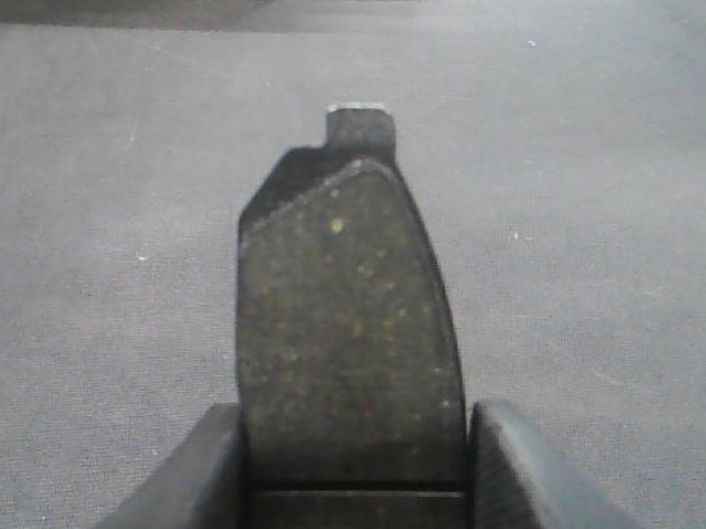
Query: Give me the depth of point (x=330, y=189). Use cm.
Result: approx. 11.3 centimetres
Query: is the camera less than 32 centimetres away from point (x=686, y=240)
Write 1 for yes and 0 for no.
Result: 0
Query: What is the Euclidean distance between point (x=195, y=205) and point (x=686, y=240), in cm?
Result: approx. 38.3 centimetres
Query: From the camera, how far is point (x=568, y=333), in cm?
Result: approx. 49.1 centimetres
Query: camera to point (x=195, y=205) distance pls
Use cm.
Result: approx. 58.4 centimetres
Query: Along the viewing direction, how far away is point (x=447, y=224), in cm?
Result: approx. 58.4 centimetres
